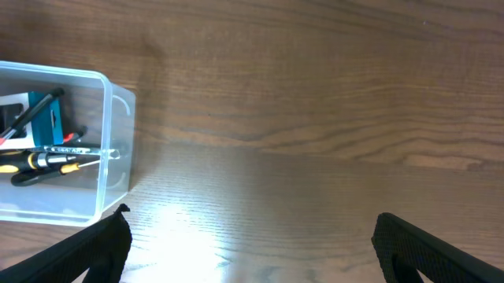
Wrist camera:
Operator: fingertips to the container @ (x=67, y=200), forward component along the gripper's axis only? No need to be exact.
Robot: 10 in.
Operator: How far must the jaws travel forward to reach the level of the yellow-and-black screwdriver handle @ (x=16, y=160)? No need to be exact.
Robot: 10 in.
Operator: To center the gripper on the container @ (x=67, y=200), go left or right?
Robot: Left.
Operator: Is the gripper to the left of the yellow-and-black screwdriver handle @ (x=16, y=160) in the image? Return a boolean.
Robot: False
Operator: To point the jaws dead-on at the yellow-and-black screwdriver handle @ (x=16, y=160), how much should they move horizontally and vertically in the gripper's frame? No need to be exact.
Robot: 13 in to the left and 4 in down.
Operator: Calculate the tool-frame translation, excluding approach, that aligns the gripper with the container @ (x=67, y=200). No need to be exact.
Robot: 11 in to the left and 7 in down.
